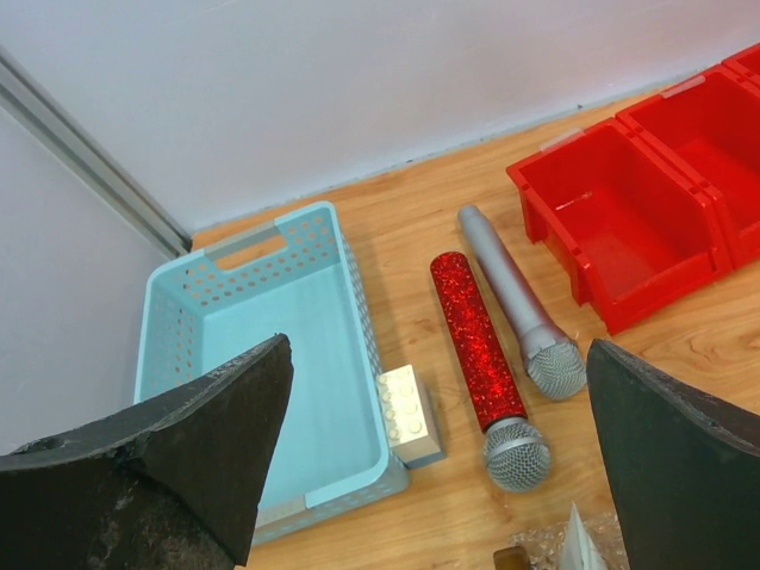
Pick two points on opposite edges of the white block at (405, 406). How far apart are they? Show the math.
True size ≈ 8.2 cm
Endpoints: (395, 369), (421, 466)
Size in the image = √((421 - 395)² + (466 - 369)²) = 100 px
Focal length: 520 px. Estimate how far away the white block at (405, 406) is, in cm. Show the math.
Distance from the camera = focal length · true size / size in the image = 520 · 8.2 / 100 = 42.6 cm
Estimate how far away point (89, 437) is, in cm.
7.8
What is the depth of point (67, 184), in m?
0.56
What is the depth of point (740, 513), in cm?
7.4
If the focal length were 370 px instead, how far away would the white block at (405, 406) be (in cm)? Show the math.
Distance from the camera = focal length · true size / size in the image = 370 · 8.2 / 100 = 30.3 cm
